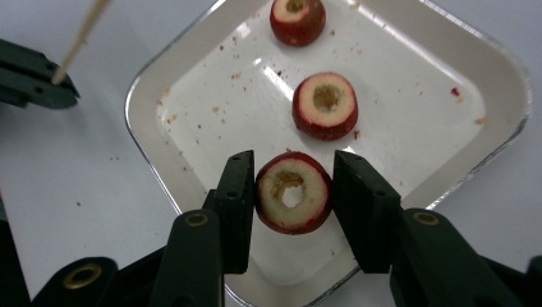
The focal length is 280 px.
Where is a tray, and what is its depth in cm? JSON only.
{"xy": [439, 82], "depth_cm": 13.0}
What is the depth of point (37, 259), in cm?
16.6
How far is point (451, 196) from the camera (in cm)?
11.9
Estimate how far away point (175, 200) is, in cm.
13.4
